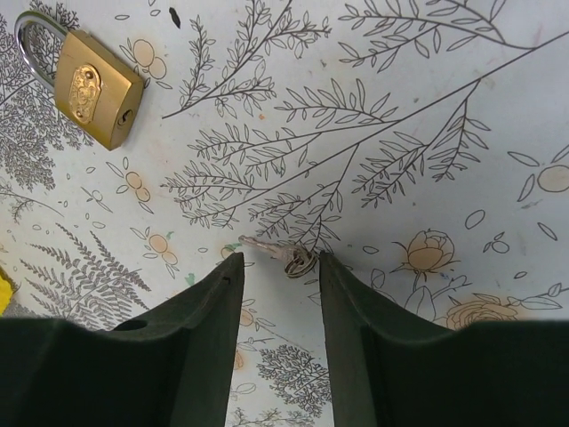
Between the spot at (72, 123) and the spot at (522, 166), the nearer to the camera turns out to be the spot at (522, 166).
The distance from the spot at (72, 123) to the spot at (495, 293) is 0.199 m.
Looking through the camera, the spot at (468, 171) is about 0.113 m away.
From where the picture was taken, the spot at (495, 293) is about 0.130 m away.
The spot at (460, 209) is at a depth of 0.120 m.
